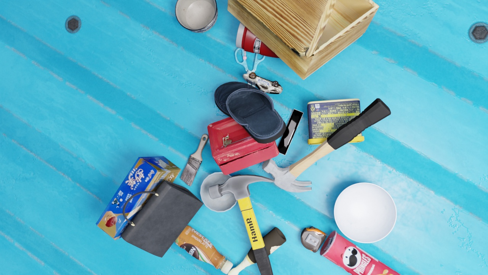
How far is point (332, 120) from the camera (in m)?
0.851
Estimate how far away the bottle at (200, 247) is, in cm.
93.9
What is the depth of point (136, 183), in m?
0.886
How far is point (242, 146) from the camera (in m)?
0.839
